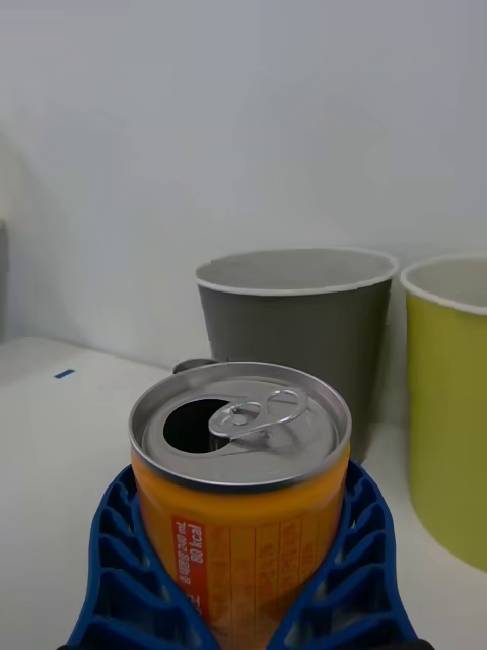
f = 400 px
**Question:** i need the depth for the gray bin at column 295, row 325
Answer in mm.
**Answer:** 327

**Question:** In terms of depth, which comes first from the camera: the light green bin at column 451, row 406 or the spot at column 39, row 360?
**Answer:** light green bin at column 451, row 406

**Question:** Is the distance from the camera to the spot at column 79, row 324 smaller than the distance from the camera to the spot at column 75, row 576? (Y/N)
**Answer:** N

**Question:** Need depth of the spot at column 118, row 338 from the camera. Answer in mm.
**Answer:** 767

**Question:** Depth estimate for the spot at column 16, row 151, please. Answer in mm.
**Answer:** 741

